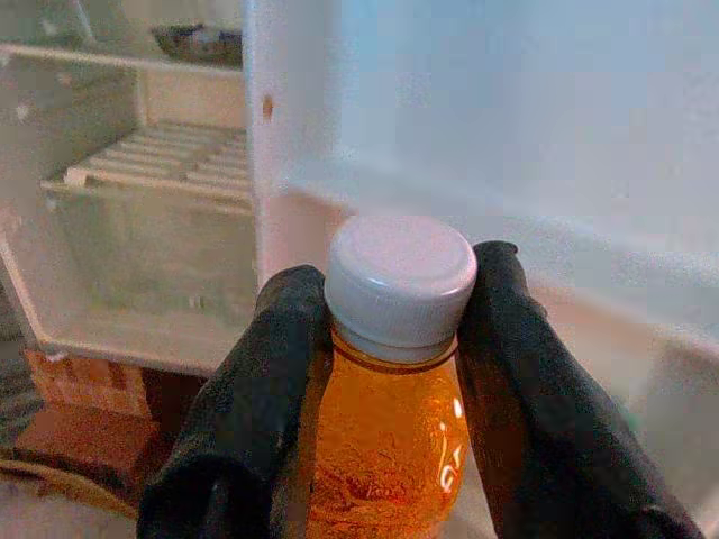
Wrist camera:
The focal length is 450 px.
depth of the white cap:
7.8 cm
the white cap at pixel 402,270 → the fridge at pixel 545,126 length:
20.9 cm
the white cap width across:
2.6 cm
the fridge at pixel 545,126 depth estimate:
24.8 cm
